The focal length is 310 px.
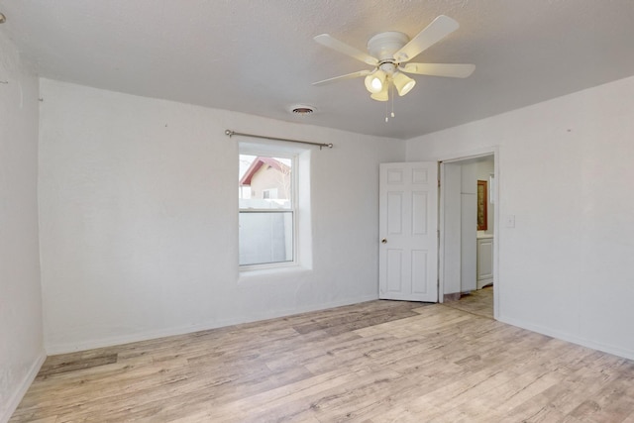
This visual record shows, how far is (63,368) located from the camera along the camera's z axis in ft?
8.05

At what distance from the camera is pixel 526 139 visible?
10.8 feet

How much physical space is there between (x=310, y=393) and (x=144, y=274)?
1.95 m

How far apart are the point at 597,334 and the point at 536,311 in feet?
1.65

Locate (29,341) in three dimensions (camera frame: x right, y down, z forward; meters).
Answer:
(-2.12, 0.95, 2.28)

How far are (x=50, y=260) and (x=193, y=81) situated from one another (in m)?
1.95

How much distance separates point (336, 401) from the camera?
2045mm

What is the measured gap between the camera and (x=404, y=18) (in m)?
1.74

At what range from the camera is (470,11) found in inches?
66.9

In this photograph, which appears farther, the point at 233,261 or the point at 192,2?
the point at 233,261

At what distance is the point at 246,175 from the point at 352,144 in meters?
1.51

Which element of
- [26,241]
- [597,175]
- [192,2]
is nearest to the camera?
[192,2]

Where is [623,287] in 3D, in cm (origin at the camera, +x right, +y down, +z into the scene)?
(260, 65, 264)

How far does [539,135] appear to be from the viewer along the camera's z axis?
3.19 metres

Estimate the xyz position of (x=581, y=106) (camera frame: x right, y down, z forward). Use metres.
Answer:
(2.45, -0.97, 2.87)

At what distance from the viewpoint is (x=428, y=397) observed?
209 centimetres

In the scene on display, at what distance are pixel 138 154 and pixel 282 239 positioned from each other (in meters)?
1.92

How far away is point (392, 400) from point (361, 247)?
7.93 feet

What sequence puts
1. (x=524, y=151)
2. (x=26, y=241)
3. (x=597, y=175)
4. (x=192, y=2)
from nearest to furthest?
(x=192, y=2)
(x=26, y=241)
(x=597, y=175)
(x=524, y=151)

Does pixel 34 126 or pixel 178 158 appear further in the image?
pixel 178 158

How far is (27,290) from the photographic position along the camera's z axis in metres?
2.29

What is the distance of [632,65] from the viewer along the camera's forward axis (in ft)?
7.77

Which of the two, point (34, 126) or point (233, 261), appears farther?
point (233, 261)
